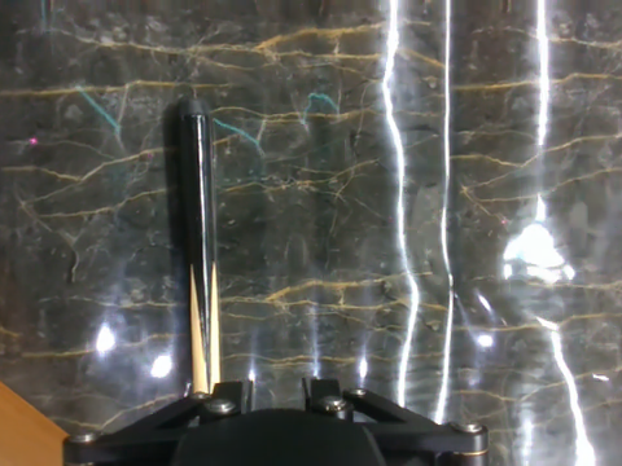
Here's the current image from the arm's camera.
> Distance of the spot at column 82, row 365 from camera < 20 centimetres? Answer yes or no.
No
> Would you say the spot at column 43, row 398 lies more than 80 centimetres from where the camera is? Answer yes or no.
No
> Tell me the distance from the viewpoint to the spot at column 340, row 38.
33.3 centimetres
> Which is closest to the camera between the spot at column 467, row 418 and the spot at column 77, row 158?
The spot at column 77, row 158
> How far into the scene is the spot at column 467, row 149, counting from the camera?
35.1 centimetres
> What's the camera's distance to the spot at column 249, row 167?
33.7 centimetres
